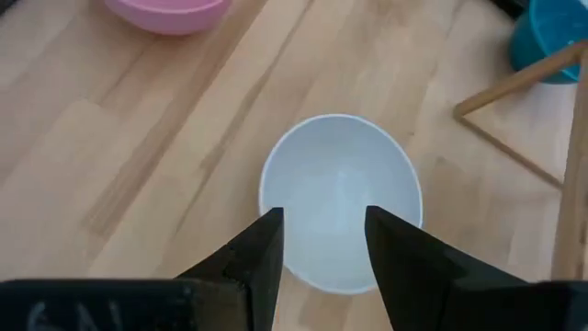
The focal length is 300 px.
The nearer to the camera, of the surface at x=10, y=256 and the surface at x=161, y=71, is the surface at x=10, y=256.
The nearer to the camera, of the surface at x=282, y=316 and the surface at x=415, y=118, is the surface at x=282, y=316.
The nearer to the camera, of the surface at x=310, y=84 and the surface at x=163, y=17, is the surface at x=163, y=17.
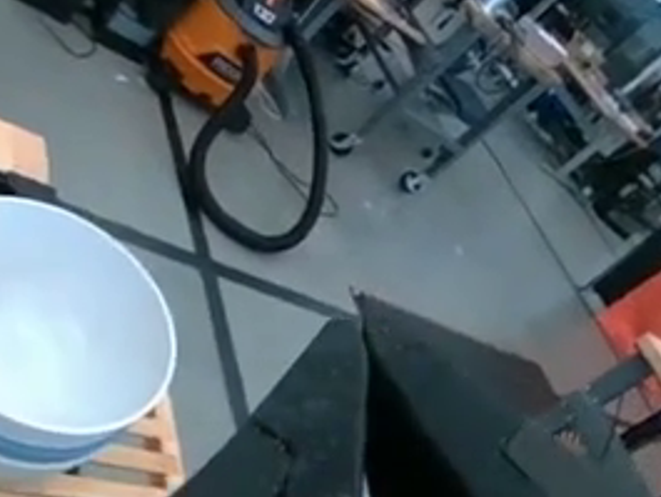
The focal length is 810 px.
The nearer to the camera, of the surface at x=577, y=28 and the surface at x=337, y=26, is the surface at x=337, y=26.
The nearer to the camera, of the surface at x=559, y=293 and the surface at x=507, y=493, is the surface at x=507, y=493.
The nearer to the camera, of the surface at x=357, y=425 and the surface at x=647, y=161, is the surface at x=357, y=425.
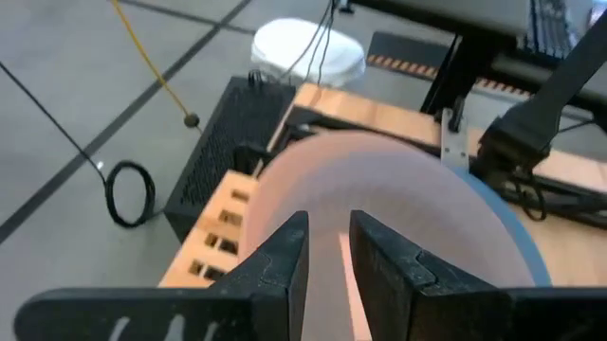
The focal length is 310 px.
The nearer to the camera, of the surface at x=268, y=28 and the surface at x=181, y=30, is the surface at x=268, y=28.
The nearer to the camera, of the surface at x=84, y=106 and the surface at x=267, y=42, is the surface at x=267, y=42.
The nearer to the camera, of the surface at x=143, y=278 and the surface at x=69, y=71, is the surface at x=143, y=278.
